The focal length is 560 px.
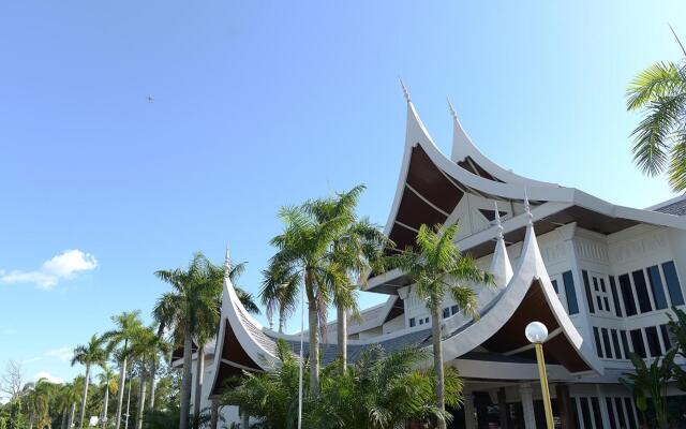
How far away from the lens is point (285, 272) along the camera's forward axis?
1588cm

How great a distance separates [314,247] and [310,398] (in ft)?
13.2

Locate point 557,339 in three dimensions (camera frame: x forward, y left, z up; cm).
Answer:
(1805, -696, -404)

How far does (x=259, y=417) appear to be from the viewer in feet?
54.4

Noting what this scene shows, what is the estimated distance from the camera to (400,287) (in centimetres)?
3192

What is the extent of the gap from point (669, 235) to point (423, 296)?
13693 mm

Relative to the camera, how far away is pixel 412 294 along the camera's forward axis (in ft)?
101

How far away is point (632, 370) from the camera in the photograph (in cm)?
2289

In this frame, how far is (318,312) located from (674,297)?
49.8 ft

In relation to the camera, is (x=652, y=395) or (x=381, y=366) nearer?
(x=381, y=366)

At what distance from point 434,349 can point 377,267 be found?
3639 millimetres

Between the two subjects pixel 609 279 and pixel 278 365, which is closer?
pixel 278 365

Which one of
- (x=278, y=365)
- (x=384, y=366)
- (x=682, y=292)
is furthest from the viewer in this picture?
(x=682, y=292)

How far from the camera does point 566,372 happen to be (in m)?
18.9

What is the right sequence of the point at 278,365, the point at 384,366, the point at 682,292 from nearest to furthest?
the point at 384,366
the point at 278,365
the point at 682,292

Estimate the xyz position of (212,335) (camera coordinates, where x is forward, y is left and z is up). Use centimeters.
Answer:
(2545, 595, -551)

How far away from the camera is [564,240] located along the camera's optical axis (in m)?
23.5

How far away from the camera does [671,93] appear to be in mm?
11117

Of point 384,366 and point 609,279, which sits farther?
point 609,279

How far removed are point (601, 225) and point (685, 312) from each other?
4624 millimetres

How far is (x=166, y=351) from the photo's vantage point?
34594mm

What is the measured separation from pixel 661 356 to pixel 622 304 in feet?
8.45

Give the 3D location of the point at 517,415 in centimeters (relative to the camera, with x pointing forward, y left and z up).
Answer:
(2369, -740, -854)
